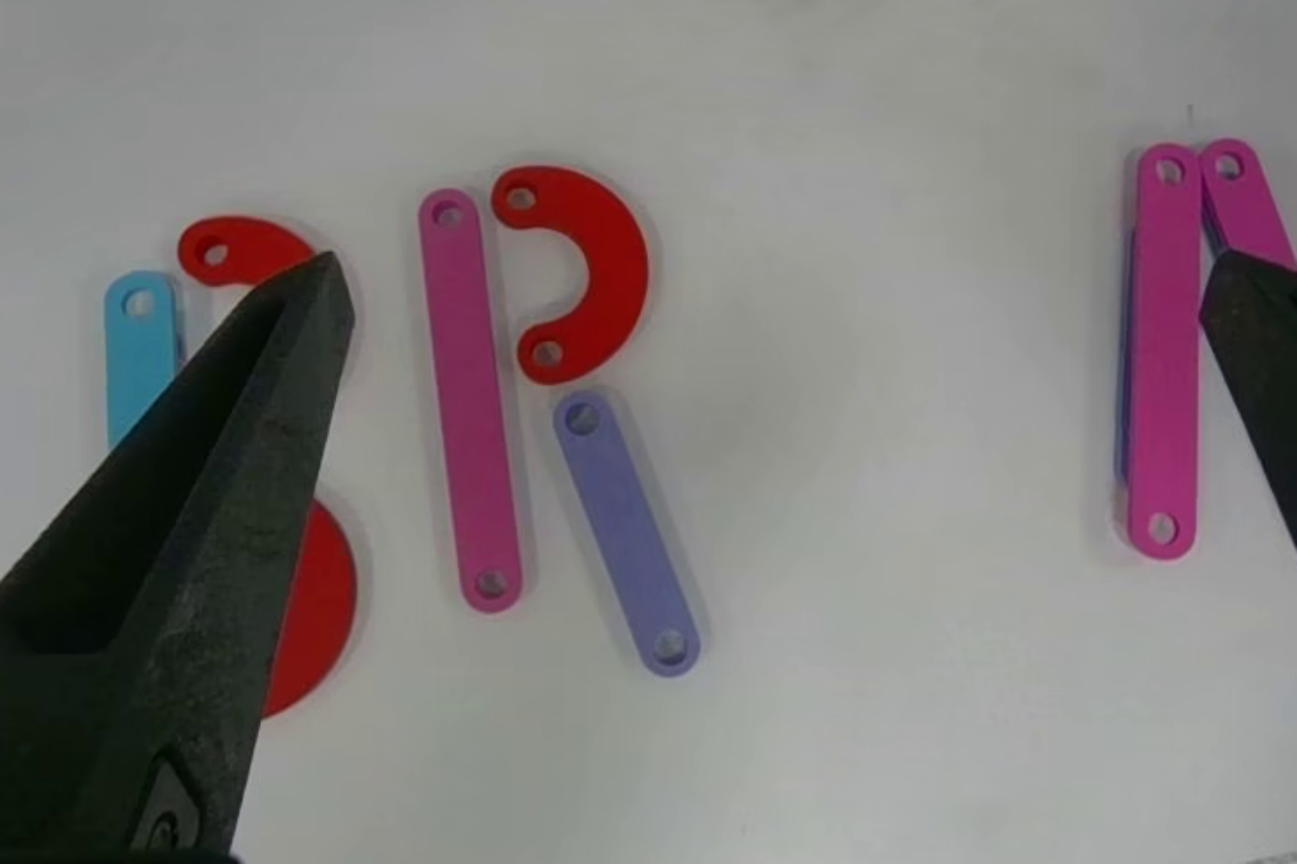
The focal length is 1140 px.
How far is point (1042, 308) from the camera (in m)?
0.36
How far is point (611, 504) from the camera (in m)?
0.34
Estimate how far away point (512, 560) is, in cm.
33.0
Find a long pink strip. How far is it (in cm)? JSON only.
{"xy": [1169, 205], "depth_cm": 35.8}
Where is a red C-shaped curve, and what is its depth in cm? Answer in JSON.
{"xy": [558, 199], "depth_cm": 35.8}
